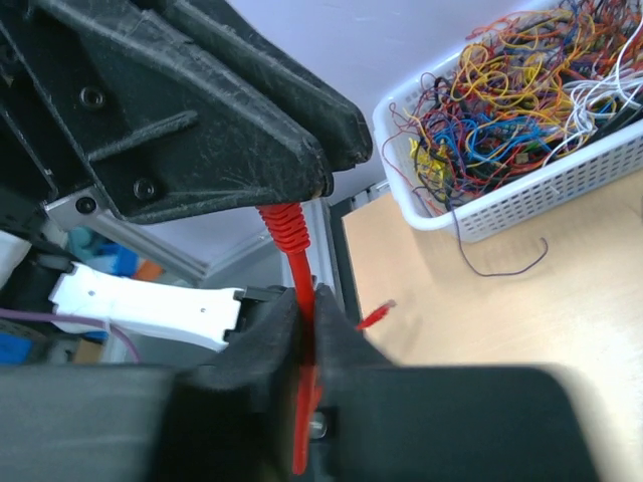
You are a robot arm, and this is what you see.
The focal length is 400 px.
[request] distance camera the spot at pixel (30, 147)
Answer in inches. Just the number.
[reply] 5.0
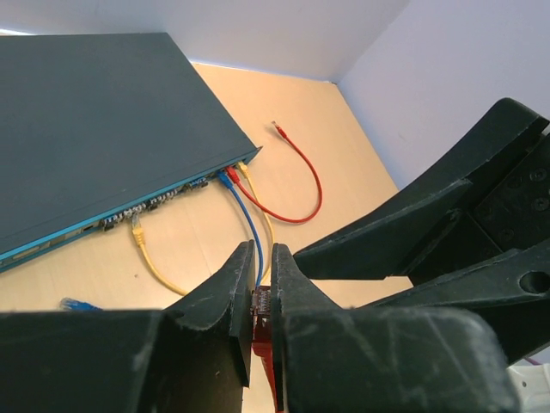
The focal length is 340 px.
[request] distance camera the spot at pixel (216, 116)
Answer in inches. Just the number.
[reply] 23.0
